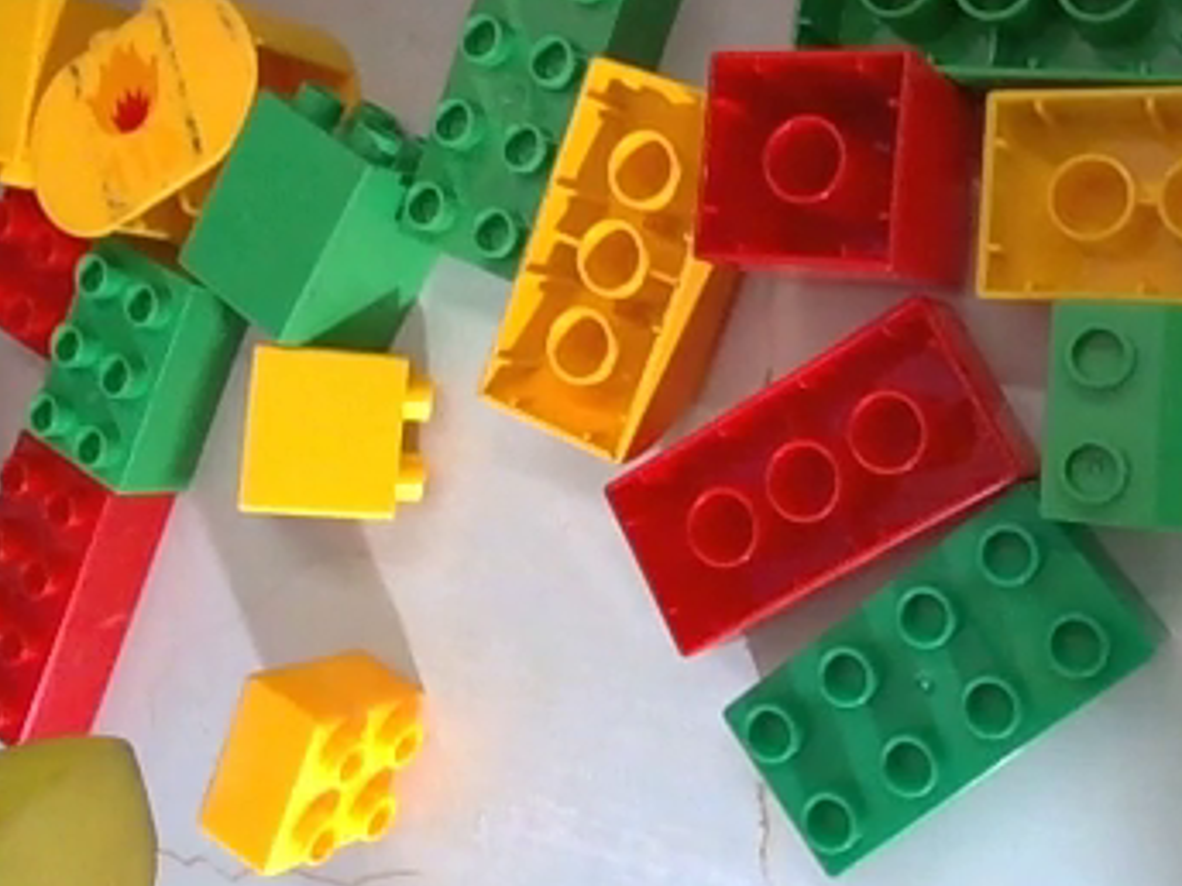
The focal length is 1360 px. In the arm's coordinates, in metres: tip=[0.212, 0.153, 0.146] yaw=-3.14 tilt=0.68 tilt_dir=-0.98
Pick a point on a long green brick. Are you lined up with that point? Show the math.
Long green brick: at (1011, 626)
Going straight down, the gripper lands at: (1053, 620)
Error right in the picture ≈ -0.006 m
Error up in the picture ≈ -0.002 m
Picture right, in the arm's axes = (cos(yaw), sin(yaw)) = (cos(-3.14), sin(-3.14)) = (-1.000, -0.002)
Picture up, in the arm's axes = (-sin(yaw), cos(yaw)) = (0.002, -1.000)
Move = error right × picture right + error up × picture up = -0.006 × (-1.000, -0.002) + (-0.002) × (0.002, -1.000) = (0.006, 0.002) m
Goal = tip + move = (0.212, 0.153) + (0.006, 0.002) = (0.218, 0.155) m
Length of the move = √(0.006² + 0.002²) = 0.006 m
Lined up (within 0.02 m)? 0.006 < 0.02, so yes
